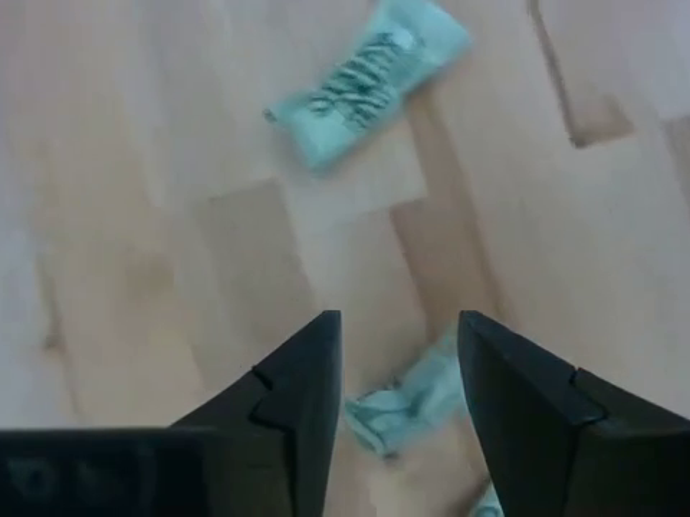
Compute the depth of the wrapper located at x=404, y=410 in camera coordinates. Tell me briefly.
It's roughly 14.0cm from the lens.
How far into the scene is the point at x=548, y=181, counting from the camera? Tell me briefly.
13.4cm.
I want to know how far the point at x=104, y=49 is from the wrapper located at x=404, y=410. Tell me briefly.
15.3cm
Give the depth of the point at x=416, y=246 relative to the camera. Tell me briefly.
The point at x=416, y=246 sits about 14.1cm away.
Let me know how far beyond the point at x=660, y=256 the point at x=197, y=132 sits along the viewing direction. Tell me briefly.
The point at x=197, y=132 is farther by 2.5cm.
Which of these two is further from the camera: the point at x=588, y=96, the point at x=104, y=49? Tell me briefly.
The point at x=104, y=49, by depth.
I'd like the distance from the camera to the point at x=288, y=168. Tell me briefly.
It's about 14.8cm away.
